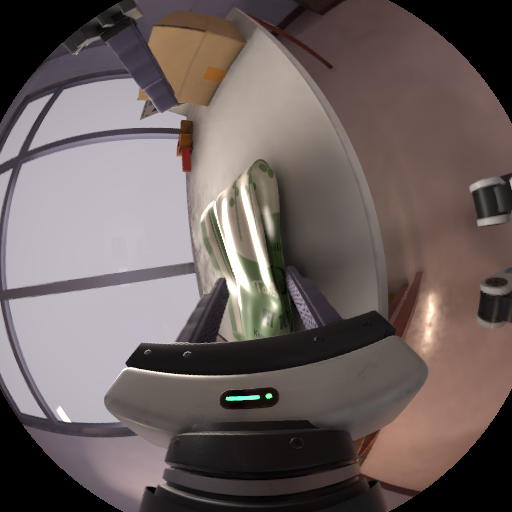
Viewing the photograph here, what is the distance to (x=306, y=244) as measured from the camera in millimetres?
190

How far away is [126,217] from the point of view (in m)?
0.878

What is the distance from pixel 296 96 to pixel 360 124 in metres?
0.906

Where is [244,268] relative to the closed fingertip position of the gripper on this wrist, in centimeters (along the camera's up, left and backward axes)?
(1.3, 1.7, -3.5)

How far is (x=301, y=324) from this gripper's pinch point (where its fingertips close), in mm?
83

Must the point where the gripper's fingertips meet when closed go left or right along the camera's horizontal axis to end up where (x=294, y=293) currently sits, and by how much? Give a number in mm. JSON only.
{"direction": "right", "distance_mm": 36}

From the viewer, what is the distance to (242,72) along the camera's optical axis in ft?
0.769

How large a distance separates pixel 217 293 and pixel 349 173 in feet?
0.550

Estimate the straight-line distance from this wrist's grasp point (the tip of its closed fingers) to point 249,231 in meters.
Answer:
0.064

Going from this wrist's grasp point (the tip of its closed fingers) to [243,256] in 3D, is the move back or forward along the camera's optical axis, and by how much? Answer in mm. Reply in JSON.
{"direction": "forward", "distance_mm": 30}

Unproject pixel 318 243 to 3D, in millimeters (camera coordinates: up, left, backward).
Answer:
(13, -66, -176)

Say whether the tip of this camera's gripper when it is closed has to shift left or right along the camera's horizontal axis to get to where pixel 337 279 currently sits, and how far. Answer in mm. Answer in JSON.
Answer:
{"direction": "right", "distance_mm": 81}

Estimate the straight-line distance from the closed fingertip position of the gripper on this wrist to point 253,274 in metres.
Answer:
0.027

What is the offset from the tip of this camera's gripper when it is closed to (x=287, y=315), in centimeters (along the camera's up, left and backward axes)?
(-4.8, -4.1, -1.1)

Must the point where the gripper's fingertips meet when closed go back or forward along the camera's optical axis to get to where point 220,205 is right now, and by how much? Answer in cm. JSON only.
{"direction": "forward", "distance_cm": 6.1}

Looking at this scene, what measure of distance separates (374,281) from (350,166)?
10.6cm

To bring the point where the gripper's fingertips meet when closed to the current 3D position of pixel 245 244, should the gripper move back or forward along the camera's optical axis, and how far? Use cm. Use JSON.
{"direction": "forward", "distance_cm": 2.3}

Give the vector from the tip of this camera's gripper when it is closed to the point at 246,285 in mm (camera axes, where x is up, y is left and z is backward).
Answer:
(-15, 15, -56)

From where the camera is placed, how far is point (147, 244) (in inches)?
37.18

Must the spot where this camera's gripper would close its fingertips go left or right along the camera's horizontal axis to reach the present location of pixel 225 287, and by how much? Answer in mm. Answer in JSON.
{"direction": "left", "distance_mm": 35}
